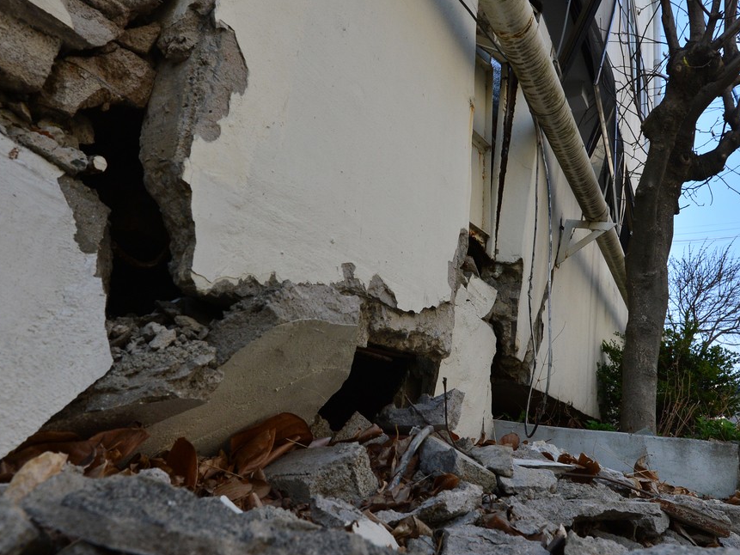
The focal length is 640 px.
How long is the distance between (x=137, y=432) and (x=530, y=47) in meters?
2.97

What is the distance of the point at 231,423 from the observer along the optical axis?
6.61 feet

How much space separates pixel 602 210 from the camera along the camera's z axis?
5.38m

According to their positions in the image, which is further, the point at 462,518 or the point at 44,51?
the point at 462,518

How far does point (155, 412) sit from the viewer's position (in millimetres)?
1713

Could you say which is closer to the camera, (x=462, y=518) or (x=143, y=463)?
(x=143, y=463)

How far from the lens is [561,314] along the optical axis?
5.48m

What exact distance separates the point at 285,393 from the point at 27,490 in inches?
38.9

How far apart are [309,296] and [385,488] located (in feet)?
2.30

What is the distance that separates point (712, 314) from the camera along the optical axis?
1670cm

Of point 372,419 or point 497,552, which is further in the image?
point 372,419

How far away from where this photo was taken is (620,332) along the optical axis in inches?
353

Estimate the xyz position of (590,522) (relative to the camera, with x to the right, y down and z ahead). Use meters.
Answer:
(0.78, 0.87, 2.25)

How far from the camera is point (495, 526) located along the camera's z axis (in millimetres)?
1986

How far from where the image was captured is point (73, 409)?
158cm

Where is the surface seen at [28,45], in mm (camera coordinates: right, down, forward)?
(-789, -537, 1523)

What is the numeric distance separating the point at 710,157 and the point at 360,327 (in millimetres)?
4658

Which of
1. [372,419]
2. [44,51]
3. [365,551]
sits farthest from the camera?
[372,419]

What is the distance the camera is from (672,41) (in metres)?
5.71

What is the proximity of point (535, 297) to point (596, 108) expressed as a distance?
7.46 ft

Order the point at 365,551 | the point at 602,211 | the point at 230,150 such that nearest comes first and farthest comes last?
the point at 365,551 < the point at 230,150 < the point at 602,211

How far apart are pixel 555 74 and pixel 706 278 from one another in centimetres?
1558

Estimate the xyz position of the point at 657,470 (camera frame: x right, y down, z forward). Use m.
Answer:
(1.83, 1.23, 4.03)
